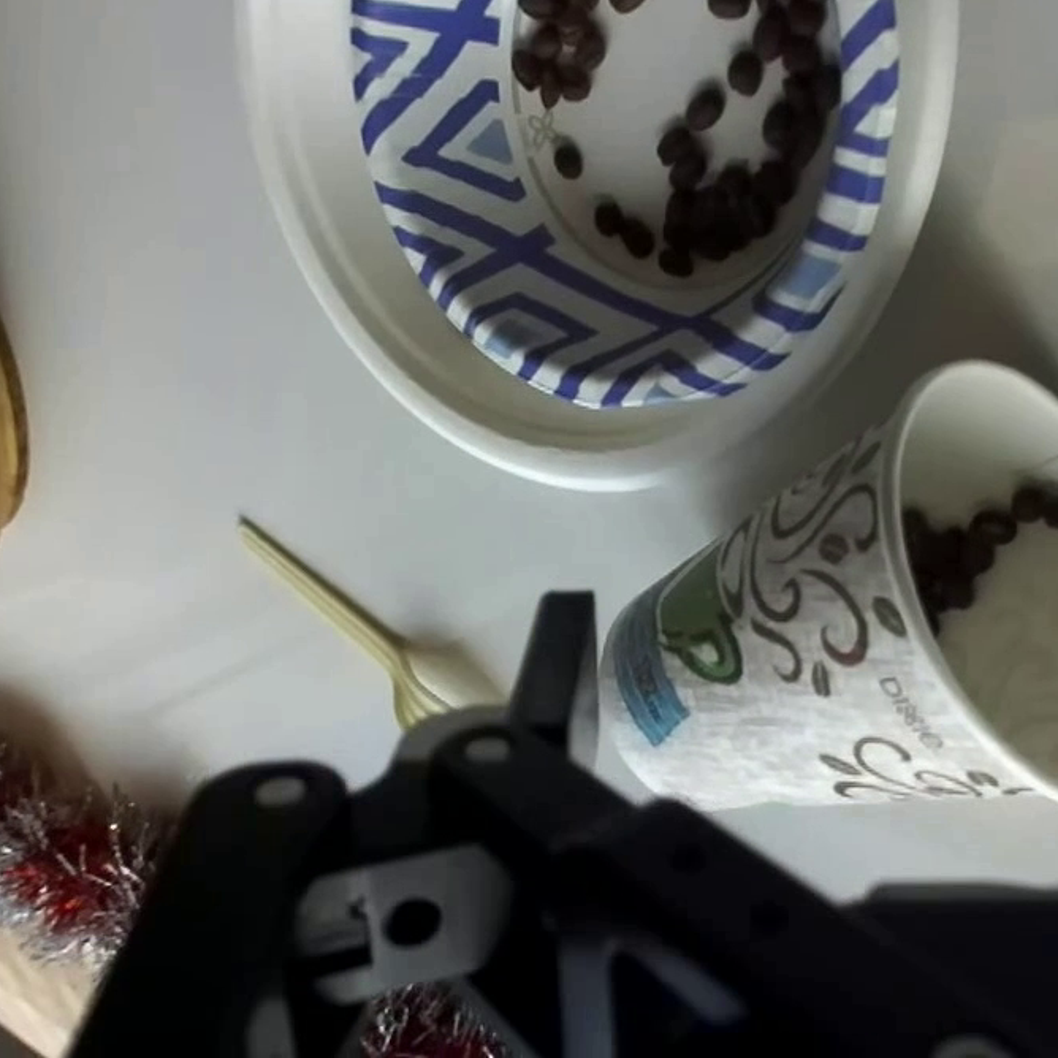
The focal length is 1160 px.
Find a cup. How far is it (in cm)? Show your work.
Position in the image: (789, 691)
Edges: (891, 419), (892, 799)
Apparent span = sqrt((892 - 891)^2 + (799 - 419)^2) = 380 px
Real span: about 7.7 cm
Distance = focal length * real span / apparent span = 1160 * 7.7 / 380 = 23.5 cm
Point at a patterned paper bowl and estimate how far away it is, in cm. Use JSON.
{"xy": [620, 334], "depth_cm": 29.4}
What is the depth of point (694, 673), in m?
0.258
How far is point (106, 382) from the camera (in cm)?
47.8
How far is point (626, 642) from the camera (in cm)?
28.8
